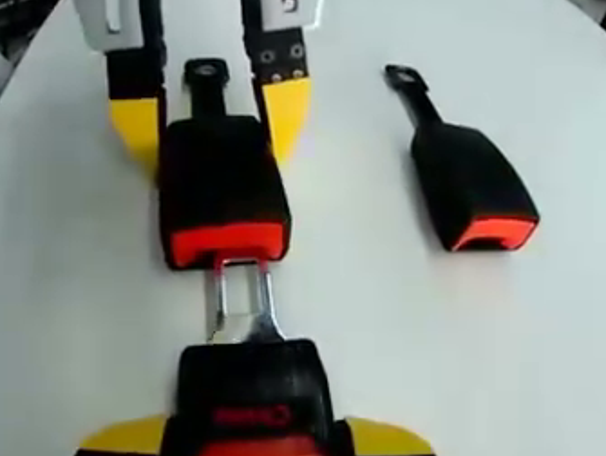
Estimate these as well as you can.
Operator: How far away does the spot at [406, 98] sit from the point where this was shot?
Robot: Roughly 24.2 centimeters.
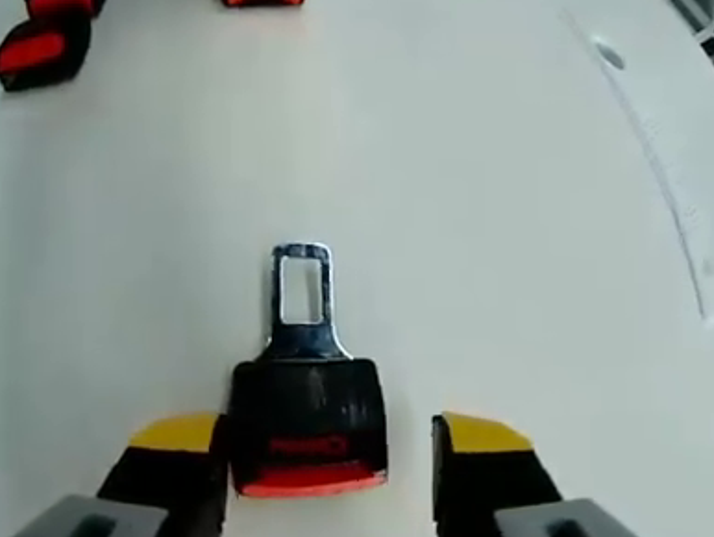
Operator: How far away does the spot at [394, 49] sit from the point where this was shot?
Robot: Roughly 20.1 centimeters.
